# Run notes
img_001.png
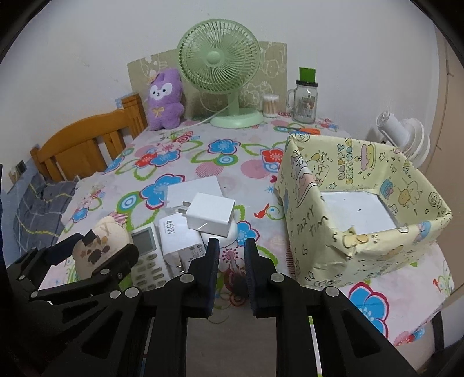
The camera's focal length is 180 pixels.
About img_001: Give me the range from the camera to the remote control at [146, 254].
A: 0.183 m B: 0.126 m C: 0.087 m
A
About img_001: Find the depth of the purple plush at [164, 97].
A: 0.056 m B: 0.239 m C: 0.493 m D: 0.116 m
C
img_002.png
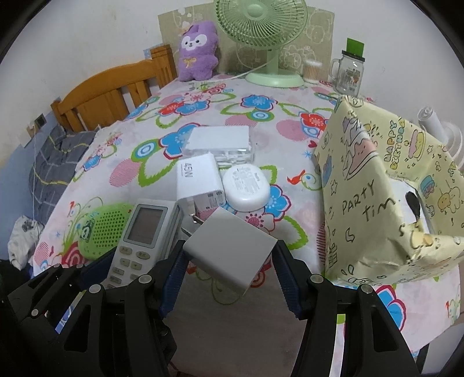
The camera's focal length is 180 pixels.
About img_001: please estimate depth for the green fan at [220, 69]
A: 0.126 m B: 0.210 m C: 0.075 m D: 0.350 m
D
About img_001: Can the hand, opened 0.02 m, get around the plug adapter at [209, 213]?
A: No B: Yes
A
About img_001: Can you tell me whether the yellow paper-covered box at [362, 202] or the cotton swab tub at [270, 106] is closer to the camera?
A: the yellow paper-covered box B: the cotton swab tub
A
